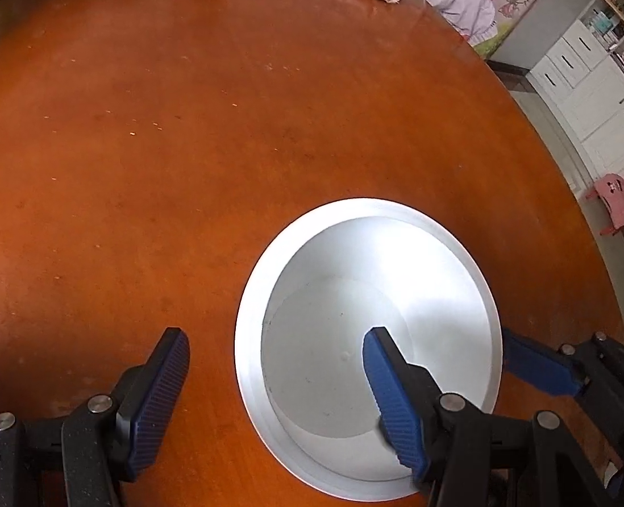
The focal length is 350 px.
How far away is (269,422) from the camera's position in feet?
0.30

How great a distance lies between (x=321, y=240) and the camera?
0.13 metres

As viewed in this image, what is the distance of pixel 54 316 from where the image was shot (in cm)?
12.3

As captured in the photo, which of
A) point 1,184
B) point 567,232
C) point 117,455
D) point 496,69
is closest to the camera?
point 117,455

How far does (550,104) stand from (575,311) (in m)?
3.00

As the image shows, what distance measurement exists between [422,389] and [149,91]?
8.37 inches

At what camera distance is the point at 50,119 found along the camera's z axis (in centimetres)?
15.4

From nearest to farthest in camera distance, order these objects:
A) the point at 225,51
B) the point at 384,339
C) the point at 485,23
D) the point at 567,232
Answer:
the point at 384,339 → the point at 225,51 → the point at 567,232 → the point at 485,23

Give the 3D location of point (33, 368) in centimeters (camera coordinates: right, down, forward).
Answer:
(-12.1, 5.2, 11.1)

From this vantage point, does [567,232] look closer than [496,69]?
Yes

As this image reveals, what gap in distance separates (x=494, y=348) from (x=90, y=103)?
0.25 m

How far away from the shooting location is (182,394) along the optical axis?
0.434ft

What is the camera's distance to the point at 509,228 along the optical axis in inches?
9.58

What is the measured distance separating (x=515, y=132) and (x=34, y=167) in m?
0.42

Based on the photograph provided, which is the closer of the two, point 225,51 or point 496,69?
point 225,51

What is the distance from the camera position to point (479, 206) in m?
0.24

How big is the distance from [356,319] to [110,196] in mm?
136

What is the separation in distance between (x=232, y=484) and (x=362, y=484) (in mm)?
65

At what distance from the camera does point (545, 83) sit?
2.21m

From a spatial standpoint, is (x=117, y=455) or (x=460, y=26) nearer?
(x=117, y=455)

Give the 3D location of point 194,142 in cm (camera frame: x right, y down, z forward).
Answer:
(-6.5, -6.2, 17.9)

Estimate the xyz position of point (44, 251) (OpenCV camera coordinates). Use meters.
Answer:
(-0.127, 0.000, 0.131)

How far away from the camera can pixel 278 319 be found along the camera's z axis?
14.9 cm
